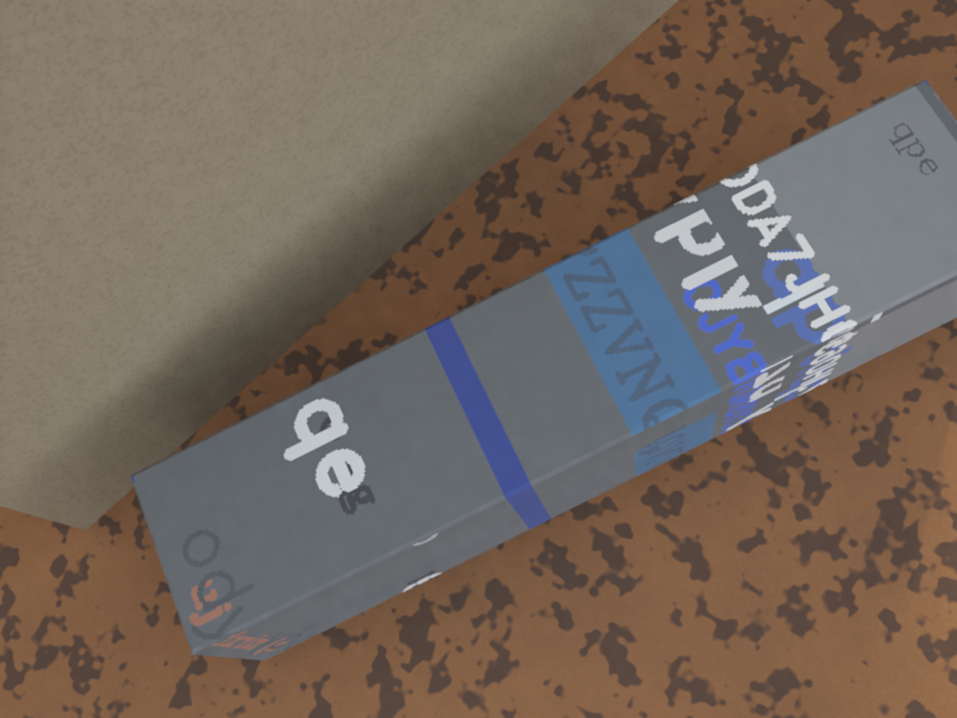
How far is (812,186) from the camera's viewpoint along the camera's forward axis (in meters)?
0.221

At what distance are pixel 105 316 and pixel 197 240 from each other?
0.024 metres

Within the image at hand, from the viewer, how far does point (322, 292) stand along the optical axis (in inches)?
10.55

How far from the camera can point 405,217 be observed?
27.0 centimetres

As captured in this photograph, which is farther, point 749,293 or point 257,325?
point 257,325

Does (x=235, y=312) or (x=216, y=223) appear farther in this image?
(x=235, y=312)

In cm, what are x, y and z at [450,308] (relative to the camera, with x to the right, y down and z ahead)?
(-0.7, -1.3, 27.3)

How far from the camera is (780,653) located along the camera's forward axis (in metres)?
0.236

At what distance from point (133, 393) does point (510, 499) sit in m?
0.091

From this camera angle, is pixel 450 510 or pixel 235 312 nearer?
pixel 450 510

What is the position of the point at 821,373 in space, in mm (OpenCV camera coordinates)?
(78, 3, 239)

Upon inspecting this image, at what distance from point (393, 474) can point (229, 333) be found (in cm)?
6.2

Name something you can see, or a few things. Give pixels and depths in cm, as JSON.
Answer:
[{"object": "box", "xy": [563, 383], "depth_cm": 21.7}]

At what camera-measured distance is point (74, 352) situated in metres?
0.214

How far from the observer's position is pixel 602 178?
277 mm

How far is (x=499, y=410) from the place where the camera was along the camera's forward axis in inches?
8.54

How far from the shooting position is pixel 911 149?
0.721 ft

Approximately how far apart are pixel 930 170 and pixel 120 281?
0.545ft
